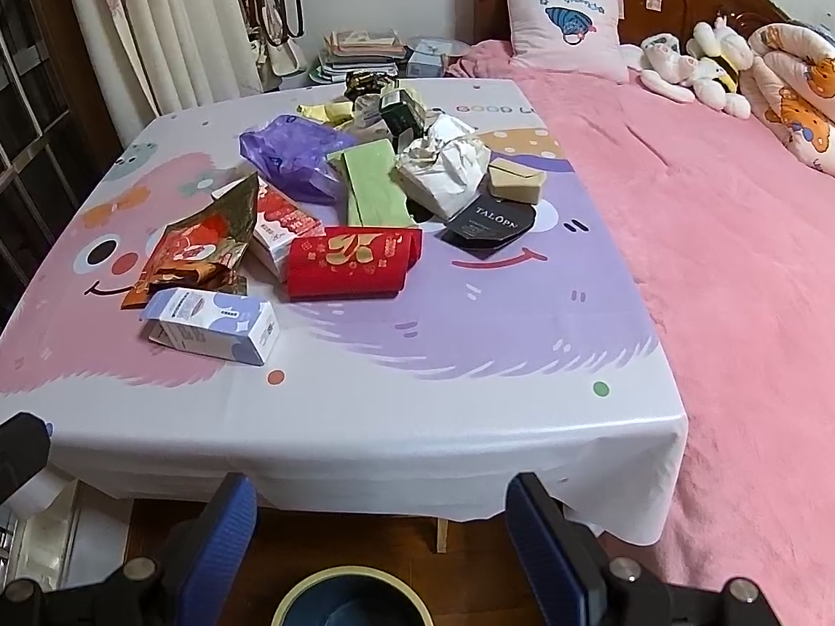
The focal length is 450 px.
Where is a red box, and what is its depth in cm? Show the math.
Pixel: (349, 262)
Opposite edges: (353, 226), (355, 296)
Size in the image = √((355 - 353)² + (296 - 226)²) = 70 px
True size ≈ 5.4 cm
Depth = focal length × true size / size in the image = 450 × 5.4 / 70 = 34.7 cm
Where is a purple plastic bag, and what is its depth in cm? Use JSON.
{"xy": [288, 151], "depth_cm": 44.3}
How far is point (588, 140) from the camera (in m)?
0.746
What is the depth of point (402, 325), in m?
0.333
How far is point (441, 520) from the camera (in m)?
0.792
